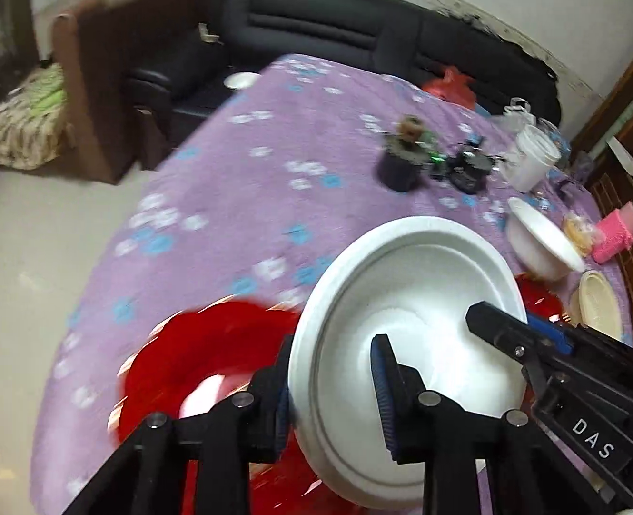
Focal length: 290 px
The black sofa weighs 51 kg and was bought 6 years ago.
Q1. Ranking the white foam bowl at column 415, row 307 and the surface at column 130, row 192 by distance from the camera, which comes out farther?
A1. the surface at column 130, row 192

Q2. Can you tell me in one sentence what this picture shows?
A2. Black robotic grippers are at work over a table with a floral cloth, holding a white bowl near shiny red dishes, with a dark sofa in the background.

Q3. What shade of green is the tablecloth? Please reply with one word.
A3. Purple

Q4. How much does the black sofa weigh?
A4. The black sofa weighs 51 kg.

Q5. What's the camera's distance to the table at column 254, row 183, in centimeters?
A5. about 32.1 cm

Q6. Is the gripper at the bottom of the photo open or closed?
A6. Open, around the bowl's rim

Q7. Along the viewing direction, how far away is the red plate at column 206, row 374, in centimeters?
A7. about 19.6 cm

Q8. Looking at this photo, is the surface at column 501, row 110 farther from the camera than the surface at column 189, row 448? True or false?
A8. true

